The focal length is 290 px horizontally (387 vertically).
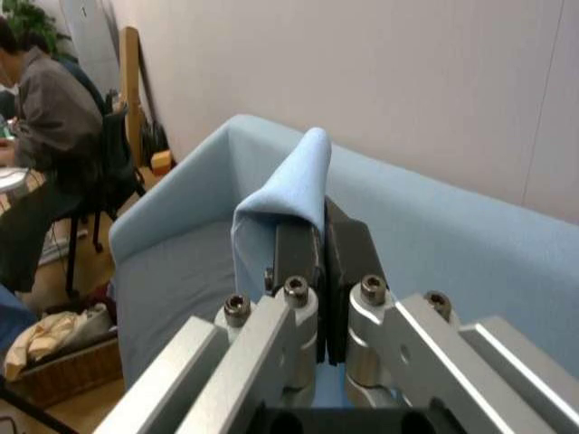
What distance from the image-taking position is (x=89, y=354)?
122.7cm

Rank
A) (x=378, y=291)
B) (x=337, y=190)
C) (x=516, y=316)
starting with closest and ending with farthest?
(x=378, y=291) < (x=516, y=316) < (x=337, y=190)

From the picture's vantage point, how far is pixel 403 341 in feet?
0.262

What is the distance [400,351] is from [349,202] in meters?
0.747

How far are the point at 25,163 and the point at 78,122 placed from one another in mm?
273

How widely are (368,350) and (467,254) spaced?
55.4cm

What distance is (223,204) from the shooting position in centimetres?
148.3

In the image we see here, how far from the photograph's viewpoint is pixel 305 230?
0.426 ft

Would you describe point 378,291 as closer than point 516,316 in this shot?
Yes

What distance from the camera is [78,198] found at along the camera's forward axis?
5.389 ft

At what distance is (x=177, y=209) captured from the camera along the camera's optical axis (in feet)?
4.504

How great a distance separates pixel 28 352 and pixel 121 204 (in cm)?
80.8

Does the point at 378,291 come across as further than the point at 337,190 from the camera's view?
No

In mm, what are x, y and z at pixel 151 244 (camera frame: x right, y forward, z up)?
(-606, 1332, -88)

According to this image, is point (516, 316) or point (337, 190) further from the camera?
point (337, 190)

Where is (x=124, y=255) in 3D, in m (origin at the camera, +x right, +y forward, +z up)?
(-0.701, 1.280, -0.120)

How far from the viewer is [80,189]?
5.377 ft

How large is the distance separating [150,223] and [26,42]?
111.0 cm

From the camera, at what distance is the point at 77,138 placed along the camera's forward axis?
1528mm

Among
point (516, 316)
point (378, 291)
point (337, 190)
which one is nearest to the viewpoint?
point (378, 291)

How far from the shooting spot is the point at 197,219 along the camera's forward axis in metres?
1.421

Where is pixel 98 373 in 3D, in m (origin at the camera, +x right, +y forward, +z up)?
(-0.808, 1.264, -0.501)

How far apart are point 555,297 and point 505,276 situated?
0.222ft
